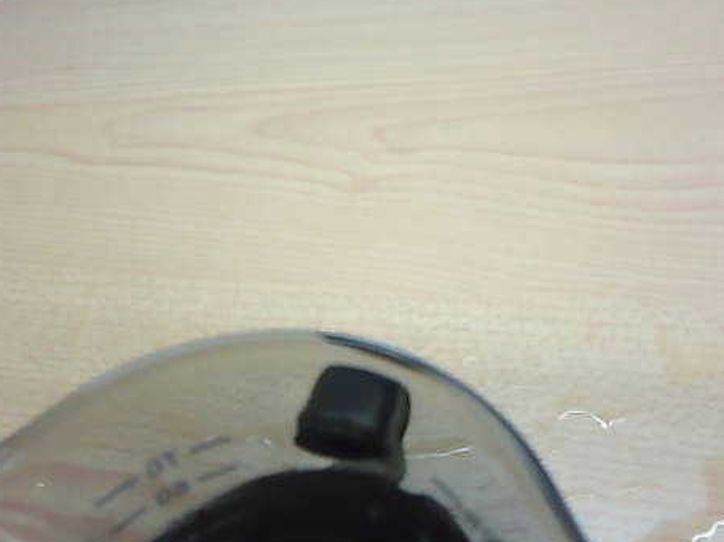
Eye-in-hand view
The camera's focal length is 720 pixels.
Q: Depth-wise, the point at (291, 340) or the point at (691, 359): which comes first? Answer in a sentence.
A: The point at (691, 359) is nearer.
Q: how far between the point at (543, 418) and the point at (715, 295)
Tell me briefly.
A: approx 5.3 cm
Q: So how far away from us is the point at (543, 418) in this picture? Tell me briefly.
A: Depth: 14.7 cm.
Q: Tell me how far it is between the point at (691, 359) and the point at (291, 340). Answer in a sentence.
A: I get 9.1 cm.
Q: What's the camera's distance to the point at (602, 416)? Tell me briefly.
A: 14.5 cm from the camera.
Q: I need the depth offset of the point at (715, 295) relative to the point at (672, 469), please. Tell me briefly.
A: 3.2 cm behind.
